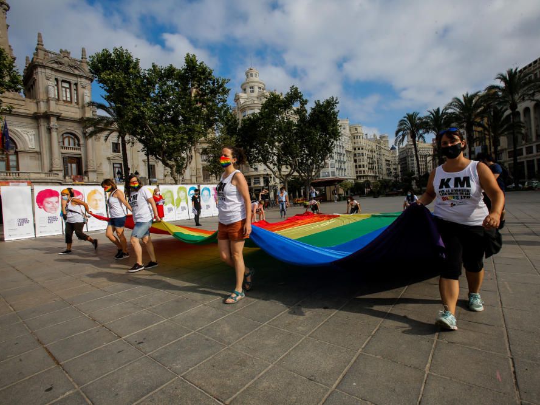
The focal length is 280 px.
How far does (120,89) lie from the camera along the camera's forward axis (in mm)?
19178

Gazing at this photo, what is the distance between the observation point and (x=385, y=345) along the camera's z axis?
7.07 feet

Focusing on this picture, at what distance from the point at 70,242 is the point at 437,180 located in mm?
8827

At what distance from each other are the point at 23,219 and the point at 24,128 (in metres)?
27.6

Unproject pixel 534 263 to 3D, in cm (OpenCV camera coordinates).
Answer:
(395, 92, 400)

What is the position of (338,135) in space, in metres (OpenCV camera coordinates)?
(7.42, -7.19, 29.60)

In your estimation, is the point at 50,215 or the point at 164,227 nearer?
the point at 164,227

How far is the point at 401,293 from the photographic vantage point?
3220mm

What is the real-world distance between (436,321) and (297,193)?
209ft

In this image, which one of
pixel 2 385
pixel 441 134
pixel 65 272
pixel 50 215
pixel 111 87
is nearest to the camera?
pixel 2 385

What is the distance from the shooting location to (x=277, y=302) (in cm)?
325

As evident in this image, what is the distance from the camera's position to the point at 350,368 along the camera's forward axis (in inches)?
75.2

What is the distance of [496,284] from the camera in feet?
10.8

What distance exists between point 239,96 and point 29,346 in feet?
245

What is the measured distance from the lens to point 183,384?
1.89 m

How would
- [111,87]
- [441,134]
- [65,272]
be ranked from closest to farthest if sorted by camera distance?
[441,134] → [65,272] → [111,87]

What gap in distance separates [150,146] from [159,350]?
20.7 metres

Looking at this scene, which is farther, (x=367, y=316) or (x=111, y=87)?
(x=111, y=87)

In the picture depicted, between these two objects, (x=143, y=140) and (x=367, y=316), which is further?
(x=143, y=140)

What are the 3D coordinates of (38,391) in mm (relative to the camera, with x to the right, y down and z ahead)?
(-1559, 1280, 1943)

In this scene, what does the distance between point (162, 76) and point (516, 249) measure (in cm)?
2165

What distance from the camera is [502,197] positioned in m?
2.24

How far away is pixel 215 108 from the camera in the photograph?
21382 mm
